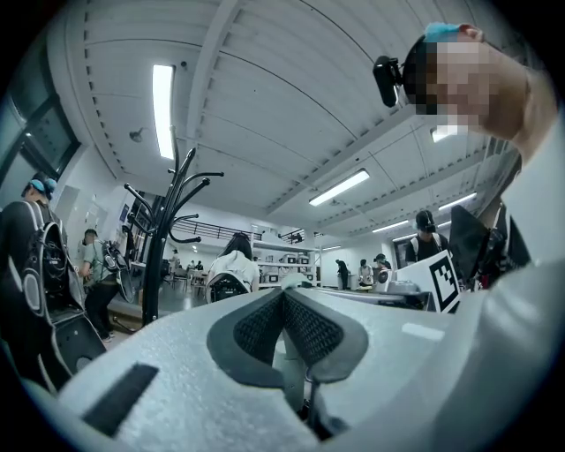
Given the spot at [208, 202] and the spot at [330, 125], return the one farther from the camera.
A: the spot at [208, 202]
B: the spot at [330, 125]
A

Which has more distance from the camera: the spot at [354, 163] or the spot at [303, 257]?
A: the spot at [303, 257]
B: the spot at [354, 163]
A

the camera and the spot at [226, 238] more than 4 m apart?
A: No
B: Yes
B

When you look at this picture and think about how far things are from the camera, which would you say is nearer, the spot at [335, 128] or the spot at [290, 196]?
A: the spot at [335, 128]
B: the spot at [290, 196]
A

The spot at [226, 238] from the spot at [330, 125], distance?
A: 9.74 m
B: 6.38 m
B

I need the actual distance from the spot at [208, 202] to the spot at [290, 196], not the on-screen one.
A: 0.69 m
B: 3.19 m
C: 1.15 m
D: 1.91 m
D

